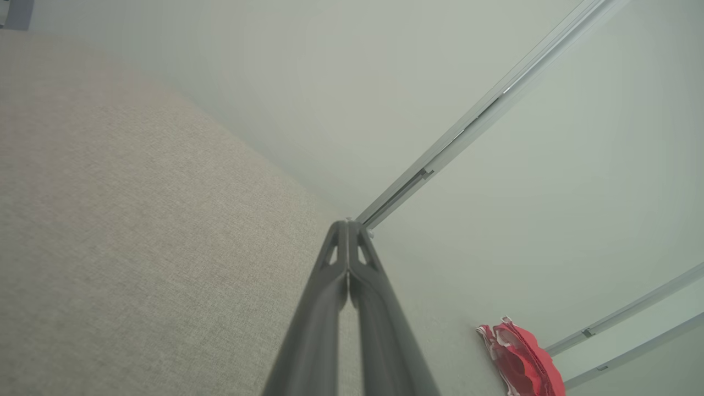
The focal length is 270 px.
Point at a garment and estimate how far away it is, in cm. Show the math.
Location: (520, 360)
Opposite edges: (499, 372), (544, 349)
Size in pixels = sqrt((544 - 499)^2 + (372 - 349)^2) = 51 px
Actual size: about 8.5 cm
Depth = focal length * actual size / size in pixels = 270 * 8.5 / 51 = 45.0 cm
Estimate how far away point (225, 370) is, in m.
0.171
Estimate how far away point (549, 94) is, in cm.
67.7
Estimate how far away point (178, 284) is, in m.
0.186
